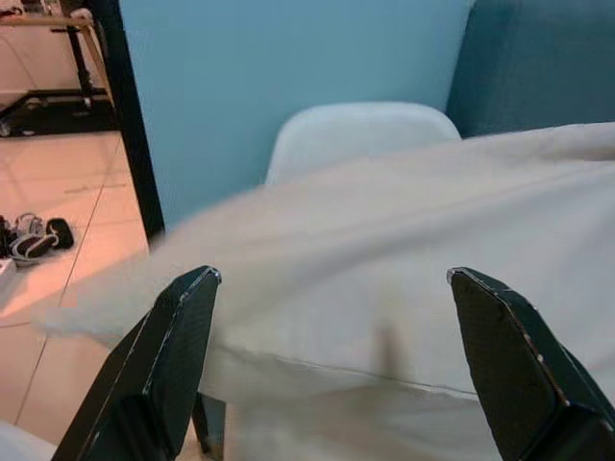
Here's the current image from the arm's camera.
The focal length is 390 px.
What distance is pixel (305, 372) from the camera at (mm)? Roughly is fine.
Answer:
170 millimeters
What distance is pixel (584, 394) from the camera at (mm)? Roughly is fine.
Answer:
67 millimeters
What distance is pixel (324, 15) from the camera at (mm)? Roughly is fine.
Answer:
457 millimeters
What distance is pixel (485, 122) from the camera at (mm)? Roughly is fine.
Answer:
519 millimeters
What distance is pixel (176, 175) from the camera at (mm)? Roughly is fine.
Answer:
511 millimeters
